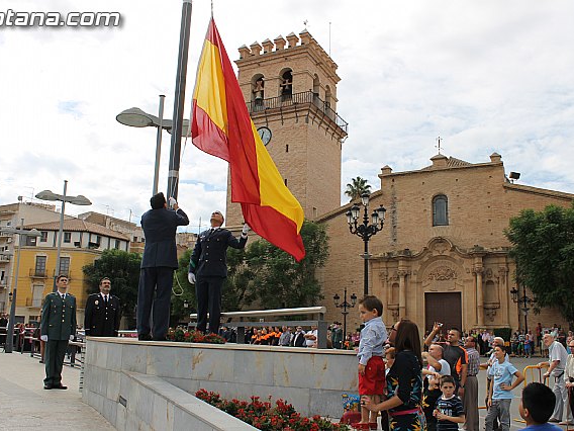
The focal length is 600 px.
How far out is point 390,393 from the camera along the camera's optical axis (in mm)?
5059

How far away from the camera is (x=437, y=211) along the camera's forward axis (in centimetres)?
4001

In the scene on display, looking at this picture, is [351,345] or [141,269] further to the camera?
[351,345]

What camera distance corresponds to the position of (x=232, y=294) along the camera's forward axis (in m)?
40.8

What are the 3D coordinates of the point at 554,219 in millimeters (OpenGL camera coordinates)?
(14680, -194, -32971)

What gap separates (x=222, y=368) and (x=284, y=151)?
38779 millimetres

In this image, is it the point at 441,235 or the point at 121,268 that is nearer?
the point at 441,235

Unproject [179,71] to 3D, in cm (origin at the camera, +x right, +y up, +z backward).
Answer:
(-164, 219, -919)

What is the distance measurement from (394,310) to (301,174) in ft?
39.1

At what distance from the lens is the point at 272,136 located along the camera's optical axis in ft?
151

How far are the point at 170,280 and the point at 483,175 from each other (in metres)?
34.3

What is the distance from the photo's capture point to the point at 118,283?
52.4 m

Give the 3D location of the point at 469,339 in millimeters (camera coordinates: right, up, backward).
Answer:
(3143, -2133, -10357)

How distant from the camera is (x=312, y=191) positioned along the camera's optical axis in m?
45.0

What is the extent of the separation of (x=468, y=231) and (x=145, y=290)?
3374 cm

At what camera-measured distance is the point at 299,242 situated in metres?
9.65

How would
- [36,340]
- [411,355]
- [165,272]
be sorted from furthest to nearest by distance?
[36,340]
[165,272]
[411,355]

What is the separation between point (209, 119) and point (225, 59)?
46.4 inches

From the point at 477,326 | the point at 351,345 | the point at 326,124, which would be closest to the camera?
the point at 351,345

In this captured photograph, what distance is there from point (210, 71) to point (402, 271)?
31.7 metres

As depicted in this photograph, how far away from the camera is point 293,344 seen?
1853 centimetres

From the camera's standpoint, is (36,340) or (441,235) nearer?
(36,340)

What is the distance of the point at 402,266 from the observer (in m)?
39.4
